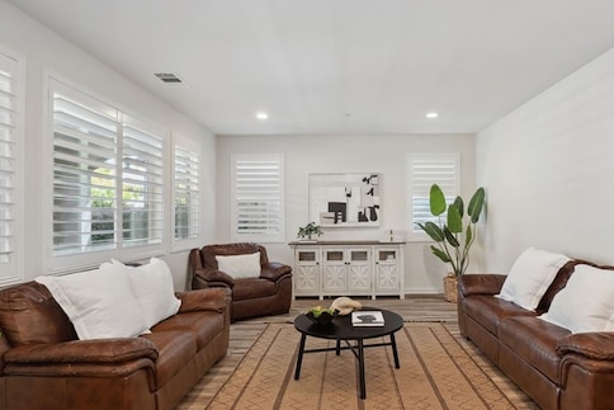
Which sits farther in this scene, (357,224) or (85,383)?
(357,224)

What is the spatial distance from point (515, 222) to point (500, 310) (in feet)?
6.48

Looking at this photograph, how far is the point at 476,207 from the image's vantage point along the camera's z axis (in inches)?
220

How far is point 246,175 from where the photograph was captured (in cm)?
653

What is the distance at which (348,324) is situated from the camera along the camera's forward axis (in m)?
3.08

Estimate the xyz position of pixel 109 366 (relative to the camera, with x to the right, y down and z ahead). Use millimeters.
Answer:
(-1001, 830, 2069)

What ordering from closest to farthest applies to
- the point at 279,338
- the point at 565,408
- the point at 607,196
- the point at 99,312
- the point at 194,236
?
the point at 565,408, the point at 99,312, the point at 607,196, the point at 279,338, the point at 194,236

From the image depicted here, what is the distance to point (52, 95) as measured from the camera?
3058mm

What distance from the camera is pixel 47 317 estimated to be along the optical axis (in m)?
2.43

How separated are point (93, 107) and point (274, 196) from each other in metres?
3.30

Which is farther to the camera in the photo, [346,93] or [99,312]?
[346,93]

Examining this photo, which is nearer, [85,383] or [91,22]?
[85,383]

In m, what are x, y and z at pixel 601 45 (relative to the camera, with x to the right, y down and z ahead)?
(2.33, -1.26, 2.89)

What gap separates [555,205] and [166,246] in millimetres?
4370

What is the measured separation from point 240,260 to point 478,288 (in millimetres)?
3072

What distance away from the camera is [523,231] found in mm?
4457

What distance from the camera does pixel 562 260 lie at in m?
3.13

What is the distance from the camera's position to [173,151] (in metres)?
5.00

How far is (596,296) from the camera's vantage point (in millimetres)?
2367

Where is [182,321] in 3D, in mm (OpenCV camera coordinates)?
(-961, 916, 3107)

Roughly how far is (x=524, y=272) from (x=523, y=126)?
2.07 m

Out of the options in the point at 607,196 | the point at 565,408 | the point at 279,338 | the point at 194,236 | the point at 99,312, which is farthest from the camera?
the point at 194,236

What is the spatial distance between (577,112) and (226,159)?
496 centimetres
